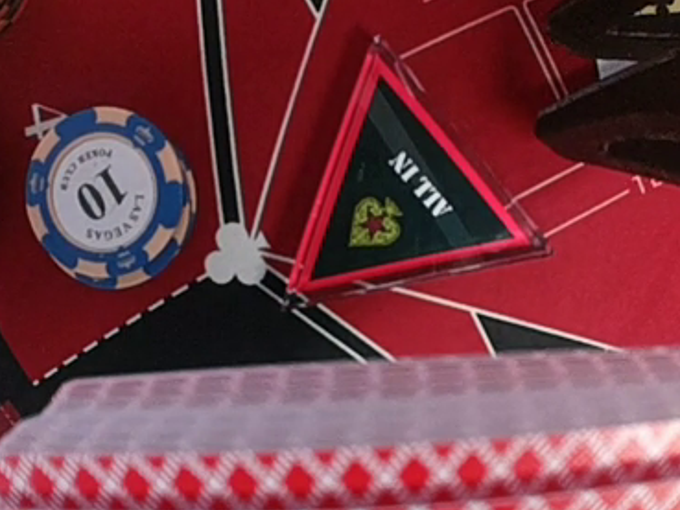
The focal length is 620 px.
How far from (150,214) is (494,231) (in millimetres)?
83

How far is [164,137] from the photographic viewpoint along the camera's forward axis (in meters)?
0.137

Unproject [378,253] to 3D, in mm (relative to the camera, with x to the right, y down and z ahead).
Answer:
(9, 0, 152)

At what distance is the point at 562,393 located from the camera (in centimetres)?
4.4

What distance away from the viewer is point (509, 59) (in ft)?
0.488

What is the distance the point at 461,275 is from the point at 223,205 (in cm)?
6.3

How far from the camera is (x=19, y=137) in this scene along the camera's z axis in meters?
0.148

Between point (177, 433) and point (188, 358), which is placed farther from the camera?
point (188, 358)

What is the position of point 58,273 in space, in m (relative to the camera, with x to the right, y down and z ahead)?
(-0.075, 0.004, 0.155)

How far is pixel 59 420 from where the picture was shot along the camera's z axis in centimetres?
4.4

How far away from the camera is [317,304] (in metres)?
0.159

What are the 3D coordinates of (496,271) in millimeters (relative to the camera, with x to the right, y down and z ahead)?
(41, 4, 159)

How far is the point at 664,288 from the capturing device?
16.2 centimetres

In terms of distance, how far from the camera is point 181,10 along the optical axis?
0.144m

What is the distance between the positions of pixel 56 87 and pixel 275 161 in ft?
0.200

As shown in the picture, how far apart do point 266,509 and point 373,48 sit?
12.4 centimetres

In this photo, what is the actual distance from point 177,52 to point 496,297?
103 mm

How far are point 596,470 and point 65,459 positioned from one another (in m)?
0.036

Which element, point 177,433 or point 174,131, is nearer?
point 177,433

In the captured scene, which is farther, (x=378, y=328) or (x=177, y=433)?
(x=378, y=328)

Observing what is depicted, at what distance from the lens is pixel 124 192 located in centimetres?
13.9
